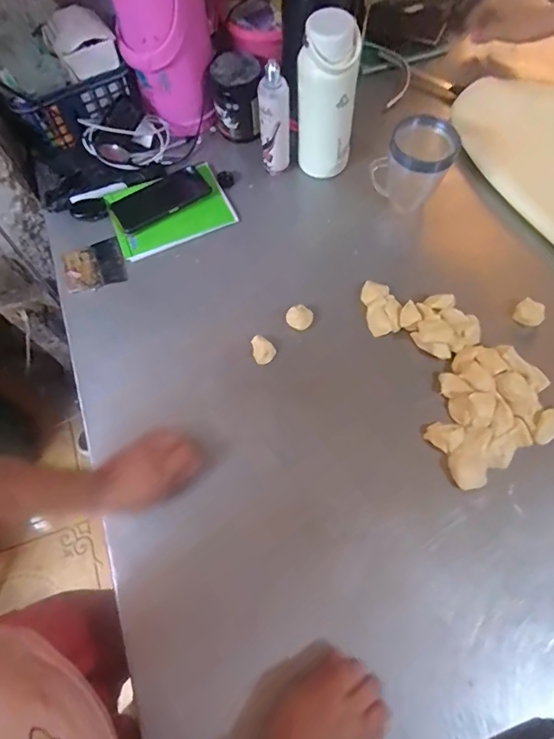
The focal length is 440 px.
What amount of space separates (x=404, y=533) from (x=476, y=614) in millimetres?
120

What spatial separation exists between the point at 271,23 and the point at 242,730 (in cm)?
115.8

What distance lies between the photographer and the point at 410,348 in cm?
66.0

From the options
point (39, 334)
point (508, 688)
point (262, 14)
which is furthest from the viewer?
point (39, 334)

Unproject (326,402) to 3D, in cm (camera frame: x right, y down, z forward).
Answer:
(7.8, 5.2, 68.9)

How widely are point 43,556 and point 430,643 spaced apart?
124.6 cm

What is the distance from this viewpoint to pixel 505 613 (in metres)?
0.532

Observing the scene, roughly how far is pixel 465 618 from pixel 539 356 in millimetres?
388

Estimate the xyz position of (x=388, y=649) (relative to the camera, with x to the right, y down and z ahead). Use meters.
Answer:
(0.140, 0.351, 0.546)

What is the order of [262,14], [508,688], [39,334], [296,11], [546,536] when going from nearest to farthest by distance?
[508,688] → [546,536] → [296,11] → [262,14] → [39,334]

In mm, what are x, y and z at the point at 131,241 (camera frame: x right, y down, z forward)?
(-249, -219, 746)

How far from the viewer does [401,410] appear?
0.651m

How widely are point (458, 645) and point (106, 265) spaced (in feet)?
2.466

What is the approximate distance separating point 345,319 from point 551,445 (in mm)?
345

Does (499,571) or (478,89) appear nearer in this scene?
(499,571)

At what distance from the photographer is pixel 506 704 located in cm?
49.8

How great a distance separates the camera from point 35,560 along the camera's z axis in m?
1.349

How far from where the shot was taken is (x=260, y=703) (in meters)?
0.504

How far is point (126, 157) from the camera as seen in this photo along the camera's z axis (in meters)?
0.791

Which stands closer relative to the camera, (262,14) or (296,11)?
(296,11)

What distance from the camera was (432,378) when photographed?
64.1 centimetres

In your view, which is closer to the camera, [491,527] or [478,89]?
[491,527]

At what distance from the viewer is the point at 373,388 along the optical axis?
67.3 cm
